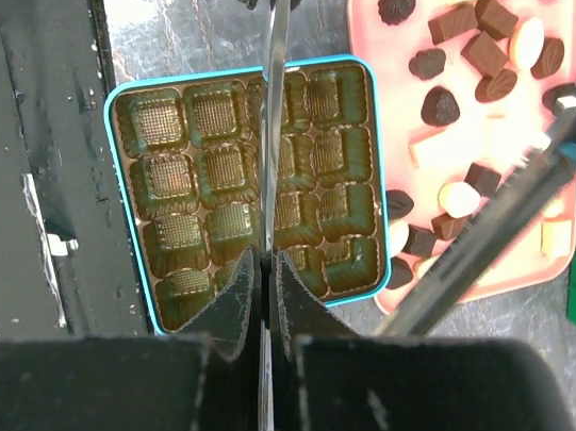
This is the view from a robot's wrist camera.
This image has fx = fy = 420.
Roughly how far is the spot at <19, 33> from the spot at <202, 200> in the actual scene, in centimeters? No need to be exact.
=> 17 centimeters
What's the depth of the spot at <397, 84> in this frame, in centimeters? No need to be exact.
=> 35 centimeters
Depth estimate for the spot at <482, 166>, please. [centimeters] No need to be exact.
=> 38 centimeters
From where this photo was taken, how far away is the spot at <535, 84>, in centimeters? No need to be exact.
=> 38 centimeters
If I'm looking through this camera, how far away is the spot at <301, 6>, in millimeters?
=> 316 millimeters
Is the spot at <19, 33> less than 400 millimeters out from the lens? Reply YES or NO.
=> YES
